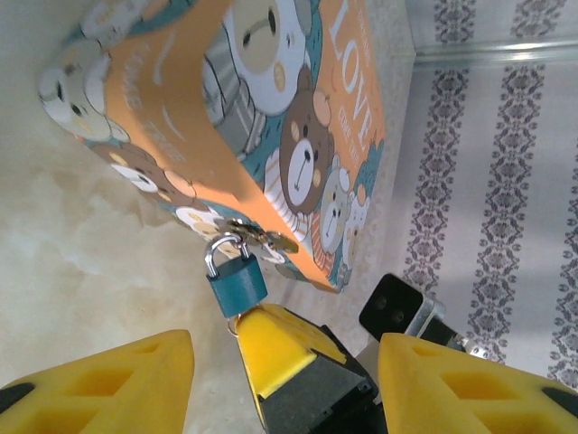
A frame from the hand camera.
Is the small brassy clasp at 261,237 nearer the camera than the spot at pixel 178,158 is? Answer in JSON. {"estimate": false}
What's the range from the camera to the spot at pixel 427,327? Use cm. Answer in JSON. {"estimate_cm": 20.7}
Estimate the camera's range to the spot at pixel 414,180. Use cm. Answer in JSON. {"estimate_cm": 76.2}
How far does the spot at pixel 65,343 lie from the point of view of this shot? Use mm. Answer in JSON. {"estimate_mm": 138}
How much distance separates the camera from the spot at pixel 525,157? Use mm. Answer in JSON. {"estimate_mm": 682}
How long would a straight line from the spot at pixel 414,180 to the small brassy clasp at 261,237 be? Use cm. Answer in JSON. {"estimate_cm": 68.0}
